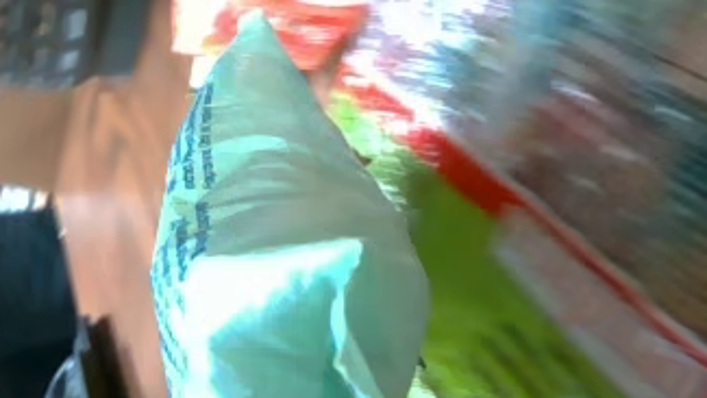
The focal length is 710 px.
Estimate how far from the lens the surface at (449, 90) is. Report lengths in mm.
158 mm
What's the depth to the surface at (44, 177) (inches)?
32.0 in
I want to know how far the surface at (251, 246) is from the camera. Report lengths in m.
0.079 m
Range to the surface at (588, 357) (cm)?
12.5 cm
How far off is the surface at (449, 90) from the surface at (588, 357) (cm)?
6.4 cm
